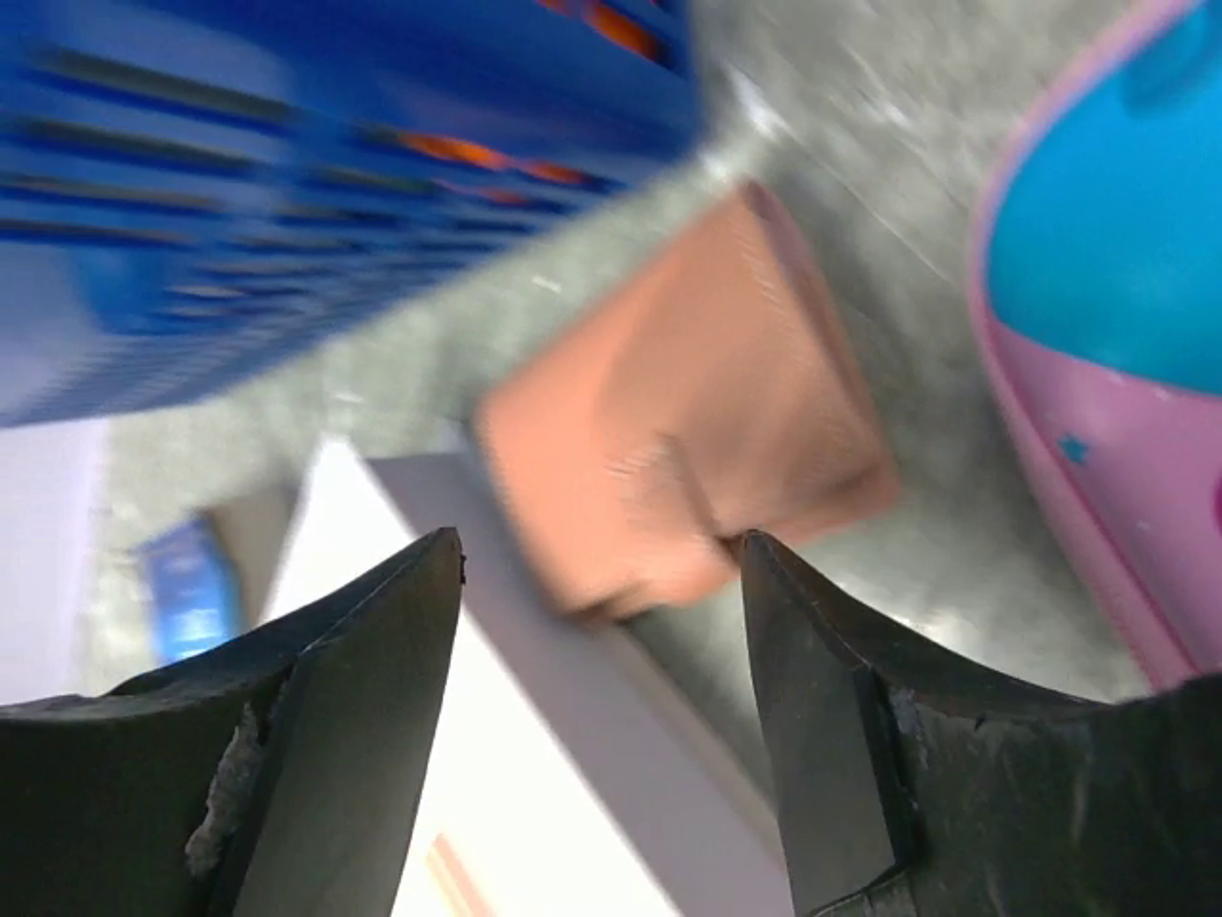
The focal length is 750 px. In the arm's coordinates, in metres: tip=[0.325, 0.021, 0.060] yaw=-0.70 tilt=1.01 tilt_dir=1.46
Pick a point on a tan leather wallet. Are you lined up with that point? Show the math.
Tan leather wallet: at (697, 415)
Going straight down, the gripper lands at: (683, 528)
Gap right in the picture ≈ 0.004 m
Gap up in the picture ≈ 0.026 m
Picture right, in the arm's axes = (cos(yaw), sin(yaw)) = (cos(-0.70), sin(-0.70)) = (0.765, -0.644)
Picture up, in the arm's axes = (-sin(yaw), cos(yaw)) = (0.644, 0.765)
Move = gap right · picture right + gap up · picture up = 0.004 · (0.765, -0.644) + 0.026 · (0.644, 0.765) = (0.020, 0.017) m
Goal = tip + move = (0.325, 0.021) + (0.020, 0.017) = (0.345, 0.038) m
Length of the move = √(0.020² + 0.017²) = 0.026 m
Lined up (within 0.02 m)? 0.026 ≥ 0.02, so no
